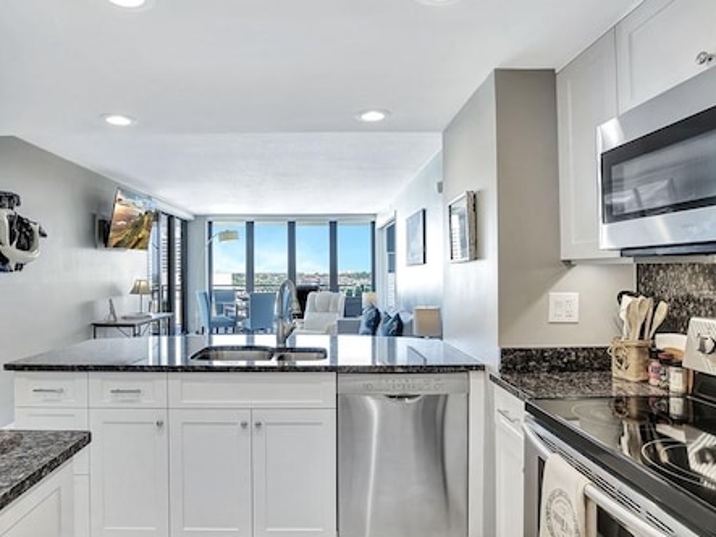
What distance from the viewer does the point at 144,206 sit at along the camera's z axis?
267 inches

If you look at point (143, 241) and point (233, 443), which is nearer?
point (233, 443)

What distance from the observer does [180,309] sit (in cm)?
954

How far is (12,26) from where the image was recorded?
1.78 metres

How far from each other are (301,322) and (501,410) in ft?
20.3

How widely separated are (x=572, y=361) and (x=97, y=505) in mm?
2213

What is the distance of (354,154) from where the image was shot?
16.5ft

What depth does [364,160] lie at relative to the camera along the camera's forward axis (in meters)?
5.30

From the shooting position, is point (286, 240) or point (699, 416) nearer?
point (699, 416)

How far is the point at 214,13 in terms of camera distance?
174 cm

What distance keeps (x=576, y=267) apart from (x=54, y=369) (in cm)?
236

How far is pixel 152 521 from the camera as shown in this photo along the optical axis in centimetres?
230

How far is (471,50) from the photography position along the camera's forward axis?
6.88ft

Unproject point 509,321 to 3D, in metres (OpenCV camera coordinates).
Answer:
(0.64, 0.23, 2.27)

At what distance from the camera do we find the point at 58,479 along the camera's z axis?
127cm

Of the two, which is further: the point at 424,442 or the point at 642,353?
the point at 424,442

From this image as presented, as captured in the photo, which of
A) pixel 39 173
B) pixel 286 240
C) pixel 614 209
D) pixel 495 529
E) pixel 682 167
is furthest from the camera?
pixel 286 240

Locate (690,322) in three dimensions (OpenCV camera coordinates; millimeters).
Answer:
(1091, 180, 1799)

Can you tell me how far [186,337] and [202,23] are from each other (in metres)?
2.11

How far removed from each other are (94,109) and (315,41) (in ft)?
4.66

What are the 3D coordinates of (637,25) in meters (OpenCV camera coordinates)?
(0.90, -0.79, 1.78)

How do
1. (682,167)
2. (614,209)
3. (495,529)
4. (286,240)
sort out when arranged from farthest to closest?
(286,240)
(495,529)
(614,209)
(682,167)

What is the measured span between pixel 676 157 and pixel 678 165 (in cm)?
3
